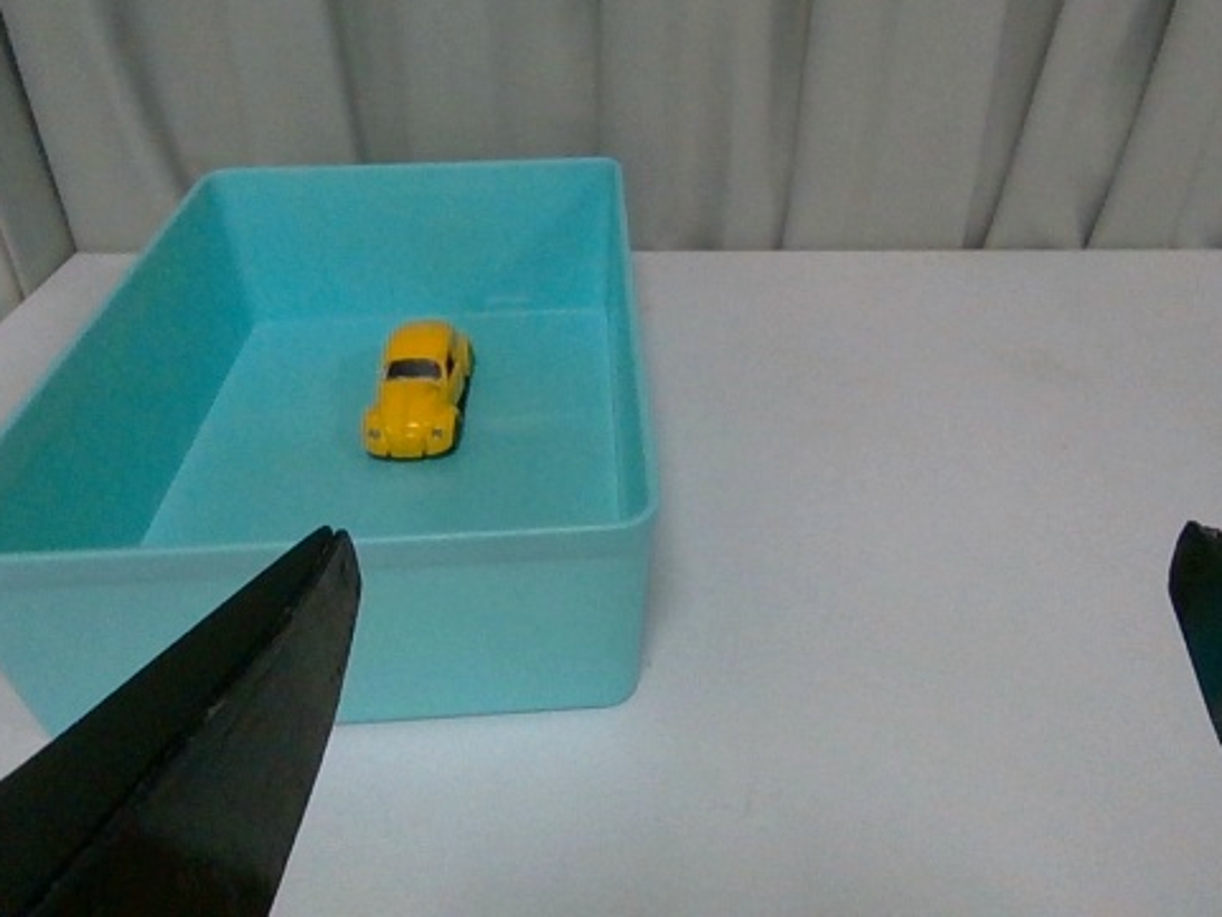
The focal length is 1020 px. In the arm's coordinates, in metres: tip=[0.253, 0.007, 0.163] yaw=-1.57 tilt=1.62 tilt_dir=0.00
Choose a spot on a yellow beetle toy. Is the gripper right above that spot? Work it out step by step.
Yellow beetle toy: pixel (417, 392)
Spot straight below the gripper: below the picture
Offset right in the picture ≈ -0.120 m
Offset up in the picture ≈ 0.346 m
Picture right, in the arm's axes = (cos(yaw), sin(yaw)) = (cos(-1.57), sin(-1.57)) = (0.001, -1.000)
Picture up, in the arm's axes = (-sin(yaw), cos(yaw)) = (1.000, 0.001)
Move = offset right · picture right + offset up · picture up = -0.120 · (0.001, -1.000) + 0.346 · (1.000, 0.001) = (0.346, 0.120) m
Target = tip + move = (0.253, 0.007) + (0.346, 0.120) = (0.599, 0.127) m
Length of the move = √(0.346² + 0.120²) = 0.366 m
Lined up (within 0.02 m)? 0.366 ≥ 0.02, so no
